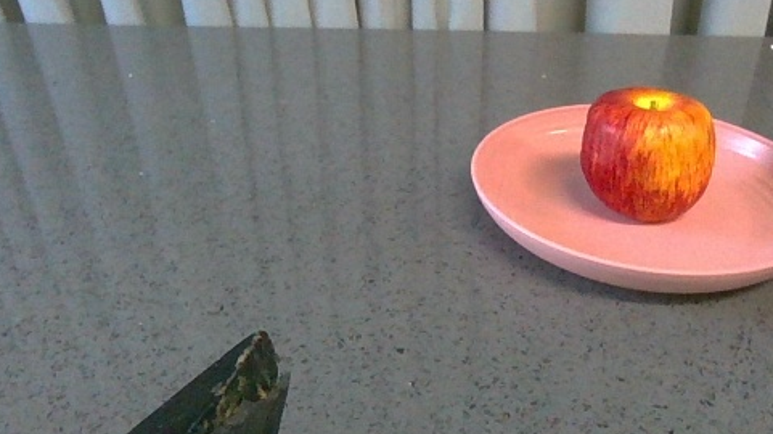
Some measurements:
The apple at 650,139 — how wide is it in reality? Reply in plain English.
I'd say 6.9cm.

